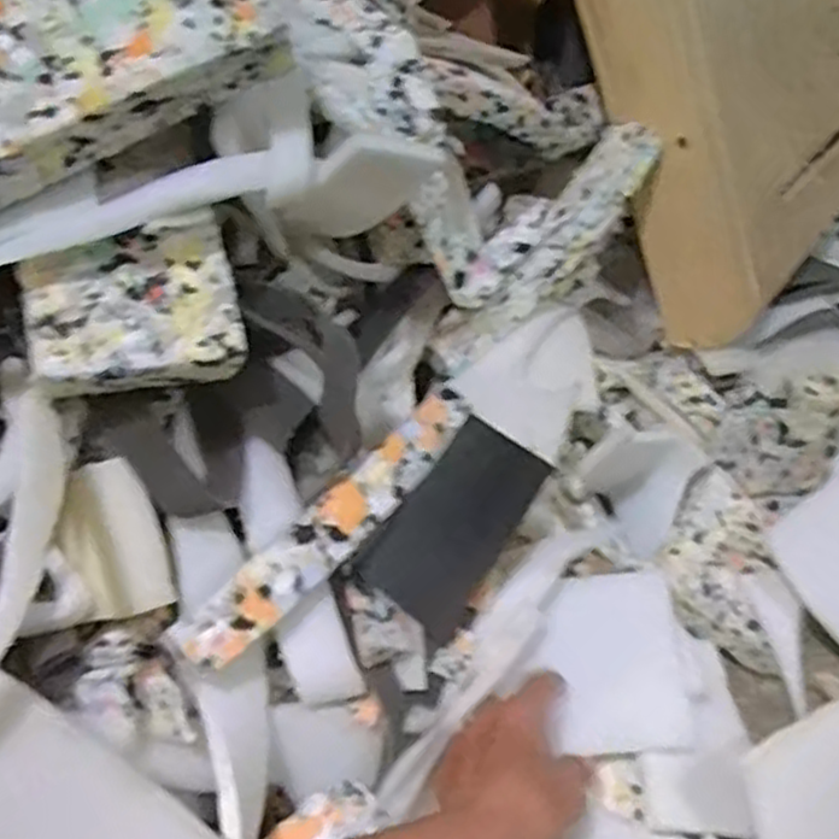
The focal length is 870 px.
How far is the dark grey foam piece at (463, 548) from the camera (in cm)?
58.3
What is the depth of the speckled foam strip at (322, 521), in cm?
54.7
